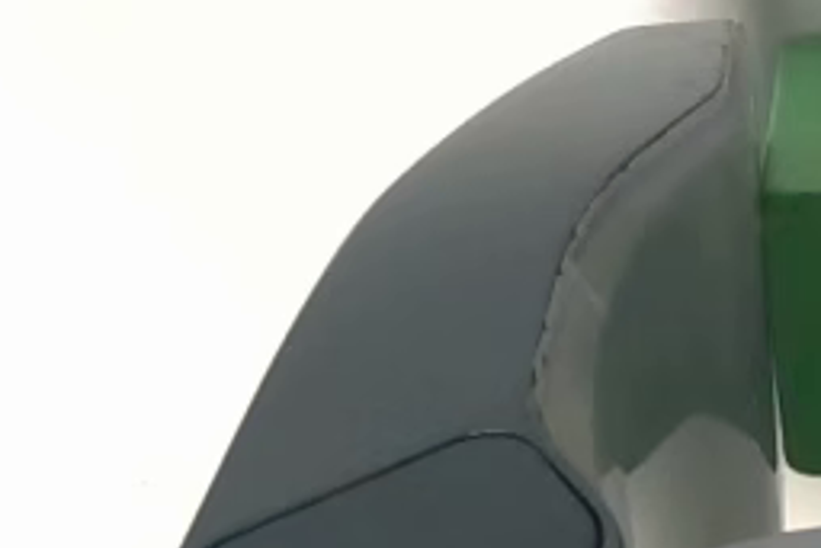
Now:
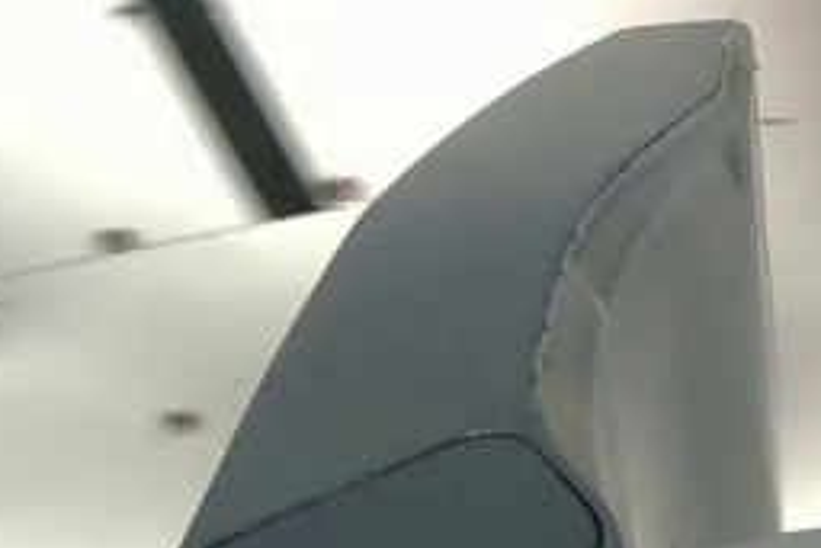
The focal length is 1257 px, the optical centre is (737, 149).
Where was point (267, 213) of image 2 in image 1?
out of view
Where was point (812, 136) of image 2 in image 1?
out of view
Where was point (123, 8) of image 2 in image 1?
out of view
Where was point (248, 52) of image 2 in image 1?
out of view
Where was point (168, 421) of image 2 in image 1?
out of view
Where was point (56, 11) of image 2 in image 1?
out of view
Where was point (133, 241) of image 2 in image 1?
out of view
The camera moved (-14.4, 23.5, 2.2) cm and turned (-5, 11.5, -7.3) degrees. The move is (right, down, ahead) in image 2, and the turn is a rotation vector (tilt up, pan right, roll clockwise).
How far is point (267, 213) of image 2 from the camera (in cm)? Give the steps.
In image 1: out of view, so can't triangulate
Estimated depth ≈ 32.4 cm
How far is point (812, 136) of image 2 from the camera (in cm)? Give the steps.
In image 1: out of view, so can't triangulate
Estimated depth ≈ 31.3 cm
